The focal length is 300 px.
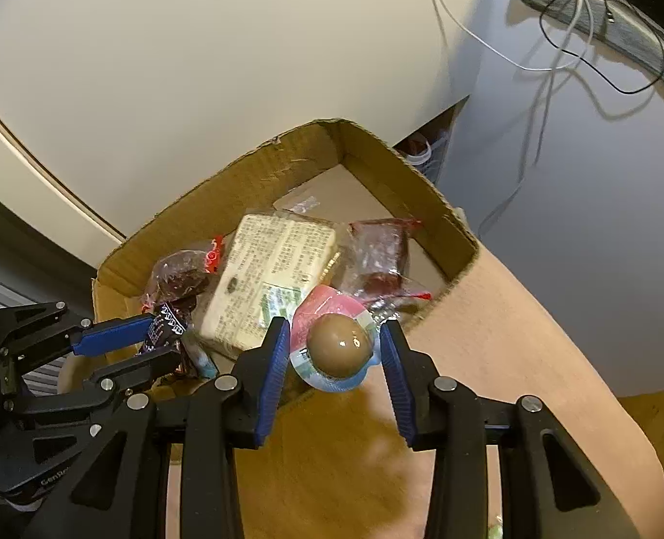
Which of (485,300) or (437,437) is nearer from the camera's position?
(437,437)

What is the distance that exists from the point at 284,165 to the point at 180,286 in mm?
135

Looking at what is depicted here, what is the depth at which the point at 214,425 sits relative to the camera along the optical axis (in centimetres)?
6.2

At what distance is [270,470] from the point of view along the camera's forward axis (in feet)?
0.61

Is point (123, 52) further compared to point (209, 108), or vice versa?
point (209, 108)

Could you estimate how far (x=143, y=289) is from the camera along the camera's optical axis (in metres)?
0.24

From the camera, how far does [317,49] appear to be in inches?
8.97

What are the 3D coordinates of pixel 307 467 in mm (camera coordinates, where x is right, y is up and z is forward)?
(-18, -148, 185)

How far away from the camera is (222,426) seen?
6.3 cm

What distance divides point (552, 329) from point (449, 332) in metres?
0.10

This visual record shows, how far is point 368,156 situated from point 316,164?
53 mm

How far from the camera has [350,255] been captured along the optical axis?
20.3 centimetres

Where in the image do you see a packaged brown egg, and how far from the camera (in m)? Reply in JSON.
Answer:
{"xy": [339, 345], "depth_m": 0.113}

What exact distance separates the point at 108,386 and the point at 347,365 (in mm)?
115

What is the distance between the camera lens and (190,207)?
0.720 feet

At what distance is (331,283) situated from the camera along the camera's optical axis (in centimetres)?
20.2

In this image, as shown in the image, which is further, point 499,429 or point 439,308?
point 439,308

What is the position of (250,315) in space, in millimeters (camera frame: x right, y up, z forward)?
(-55, -31, 194)
